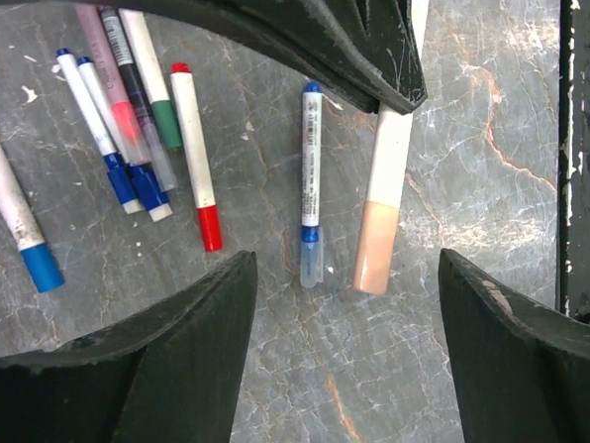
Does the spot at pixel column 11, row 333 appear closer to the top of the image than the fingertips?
no
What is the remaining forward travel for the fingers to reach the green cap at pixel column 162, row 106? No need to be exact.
around 14 cm
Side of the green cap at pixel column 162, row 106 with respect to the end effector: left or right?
left
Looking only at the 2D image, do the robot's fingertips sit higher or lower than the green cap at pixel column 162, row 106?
lower
